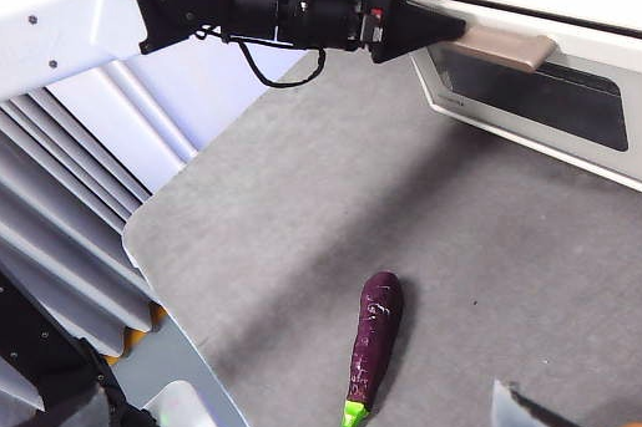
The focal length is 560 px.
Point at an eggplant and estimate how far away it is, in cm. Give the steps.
Position in the image: (379, 301)
Edges: (363, 418), (386, 272)
Span in the image = √((386 − 363)² + (418 − 272)²) = 148 px
Real span ≈ 15.0 cm
Distance = focal length × real span ÷ span in the image = 560 × 15.0 ÷ 148 = 56.8 cm
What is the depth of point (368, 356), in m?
0.541
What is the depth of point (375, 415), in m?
0.540
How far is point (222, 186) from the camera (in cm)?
83.9
